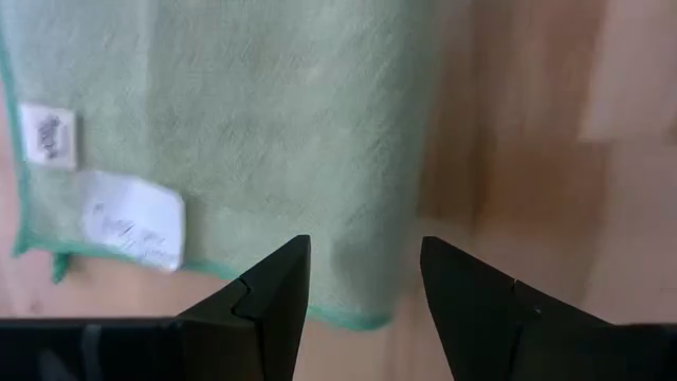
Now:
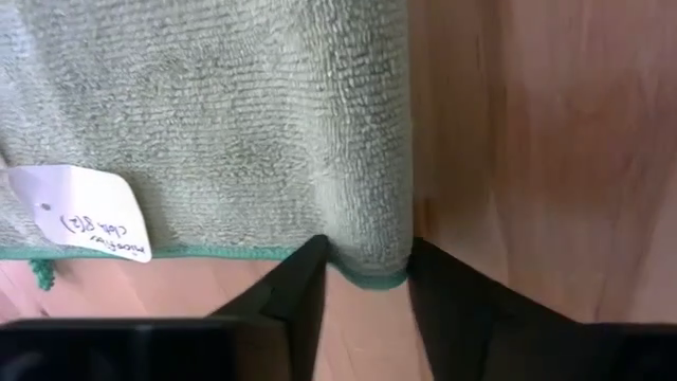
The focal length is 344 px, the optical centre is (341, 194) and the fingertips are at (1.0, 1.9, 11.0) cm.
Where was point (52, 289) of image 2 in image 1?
[59, 284]
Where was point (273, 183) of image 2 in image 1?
[299, 226]
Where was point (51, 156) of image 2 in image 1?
[122, 169]
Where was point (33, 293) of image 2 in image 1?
[37, 287]
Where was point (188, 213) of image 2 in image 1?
[222, 233]
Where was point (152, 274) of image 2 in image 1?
[165, 281]
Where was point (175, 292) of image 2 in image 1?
[178, 300]
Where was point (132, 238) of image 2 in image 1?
[166, 248]
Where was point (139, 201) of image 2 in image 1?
[183, 217]
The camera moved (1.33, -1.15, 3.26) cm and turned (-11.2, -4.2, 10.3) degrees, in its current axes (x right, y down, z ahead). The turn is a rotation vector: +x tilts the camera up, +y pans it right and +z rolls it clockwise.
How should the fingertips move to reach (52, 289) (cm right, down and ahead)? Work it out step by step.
Same point in image 1: (59, 284)
Lens distortion: small
Corrected for the turn = (59, 284) rotated by (11.2, 4.2, -10.3) degrees = (122, 254)
Parallax in x = 122 - 52 = 70 px
Pixels from centre = 122 - 341 = -219 px
Depth = (focal length * move right - pixels from centre * move ahead) / parallax = (344 * 1.33 - (-219) * 3.26) / 70 = (457.52 - (-713.94)) / 70 = 1171.46 / 70 = 16.7 cm
Right of the camera: about -14.2 cm
Down from the camera: about 4.7 cm
From the fingertips = (right, down, depth) - fingertips = (-14.2, 4.7, 16.7) - (1.0, 1.9, 11.0) = (-15.2, 2.8, 5.7) cm
Is that point where the fingertips would close? no
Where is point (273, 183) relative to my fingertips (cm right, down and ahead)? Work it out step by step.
Same point in image 1: (299, 226)
Lens distortion: small
Corrected for the turn = (299, 226) rotated by (11.2, 4.2, -10.3) degrees = (325, 164)
Parallax in x = 325 - 273 = 52 px
Pixels from centre = 325 - 341 = -16 px
Depth = (focal length * move right - pixels from centre * move ahead) / parallax = (344 * 1.33 - (-16) * 3.26) / 52 = (457.52 - (-52.16)) / 52 = 509.68 / 52 = 9.8 cm
Right of the camera = (x - centre x) * depth / focal length = (273 - 341) * 9.8 / 344 = -1.9 cm
Down from the camera = (y - centre y) * depth / focal length = (183 - 194) * 9.8 / 344 = -0.3 cm
From the fingertips = (right, down, depth) - fingertips = (-1.9, -0.3, 9.8) - (1.0, 1.9, 11.0) = (-2.9, -2.2, -1.2) cm
Is that point where the fingertips would close? no
